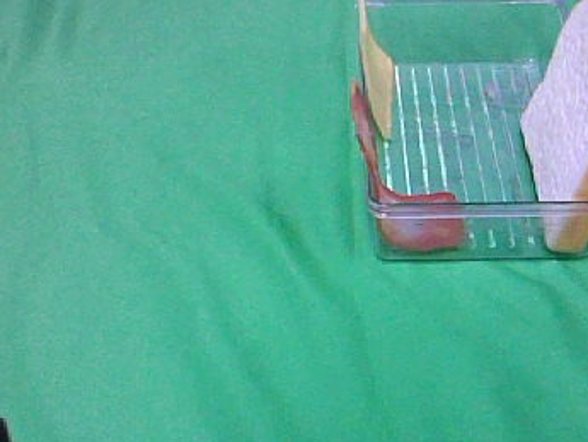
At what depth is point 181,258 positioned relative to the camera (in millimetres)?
460

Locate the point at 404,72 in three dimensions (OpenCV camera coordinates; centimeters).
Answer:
(7.4, -9.9, 56.2)

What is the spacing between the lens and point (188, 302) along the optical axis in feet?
1.443

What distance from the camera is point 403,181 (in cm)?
49.4

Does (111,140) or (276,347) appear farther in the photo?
(111,140)

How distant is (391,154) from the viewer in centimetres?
51.0

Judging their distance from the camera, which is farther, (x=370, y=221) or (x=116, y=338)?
(x=370, y=221)

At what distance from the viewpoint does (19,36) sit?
23.32 inches

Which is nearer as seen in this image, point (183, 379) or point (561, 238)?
point (183, 379)

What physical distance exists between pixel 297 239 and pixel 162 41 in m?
0.201

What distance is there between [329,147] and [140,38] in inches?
6.58

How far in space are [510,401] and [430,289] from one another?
0.075m

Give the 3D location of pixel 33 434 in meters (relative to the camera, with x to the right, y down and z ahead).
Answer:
(-0.119, 0.098, 0.393)

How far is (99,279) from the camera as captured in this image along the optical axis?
1.482 ft

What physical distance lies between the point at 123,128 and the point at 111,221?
76mm

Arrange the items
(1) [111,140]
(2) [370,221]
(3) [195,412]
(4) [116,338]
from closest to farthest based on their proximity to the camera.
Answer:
(3) [195,412]
(4) [116,338]
(2) [370,221]
(1) [111,140]

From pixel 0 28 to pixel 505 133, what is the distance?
0.349m

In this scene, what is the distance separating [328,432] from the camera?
0.388 metres

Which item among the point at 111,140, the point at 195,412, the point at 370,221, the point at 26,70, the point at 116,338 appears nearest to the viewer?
the point at 195,412

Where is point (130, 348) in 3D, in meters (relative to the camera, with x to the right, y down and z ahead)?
(-0.081, 0.063, 0.422)

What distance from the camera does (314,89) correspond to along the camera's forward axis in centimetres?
55.1

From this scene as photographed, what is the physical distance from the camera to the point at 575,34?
1.462ft
